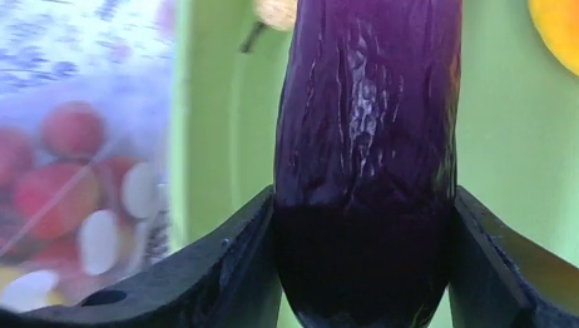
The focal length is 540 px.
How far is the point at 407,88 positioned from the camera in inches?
4.22

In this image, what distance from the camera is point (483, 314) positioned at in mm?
89

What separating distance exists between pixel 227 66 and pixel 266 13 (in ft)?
0.114

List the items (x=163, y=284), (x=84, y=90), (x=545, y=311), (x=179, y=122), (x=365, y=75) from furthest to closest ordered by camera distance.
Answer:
(x=84, y=90) → (x=179, y=122) → (x=365, y=75) → (x=163, y=284) → (x=545, y=311)

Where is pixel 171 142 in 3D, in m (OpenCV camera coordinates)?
(-0.054, -0.011, 0.262)

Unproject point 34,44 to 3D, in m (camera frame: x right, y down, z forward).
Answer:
(-0.180, -0.086, 0.410)

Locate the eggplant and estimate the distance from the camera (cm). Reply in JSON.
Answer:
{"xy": [370, 64], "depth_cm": 10.7}

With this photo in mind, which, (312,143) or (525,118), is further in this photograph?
(525,118)

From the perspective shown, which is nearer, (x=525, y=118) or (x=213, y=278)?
(x=213, y=278)

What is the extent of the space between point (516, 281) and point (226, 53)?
23.1cm

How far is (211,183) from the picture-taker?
0.897 ft

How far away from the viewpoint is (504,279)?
0.079m

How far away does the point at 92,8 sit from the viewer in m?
0.393

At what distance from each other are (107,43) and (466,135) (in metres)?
0.250

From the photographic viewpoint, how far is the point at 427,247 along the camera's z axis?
11.6cm

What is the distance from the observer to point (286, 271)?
12.5 cm

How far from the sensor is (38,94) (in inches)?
15.91

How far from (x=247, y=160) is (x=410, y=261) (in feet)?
0.636
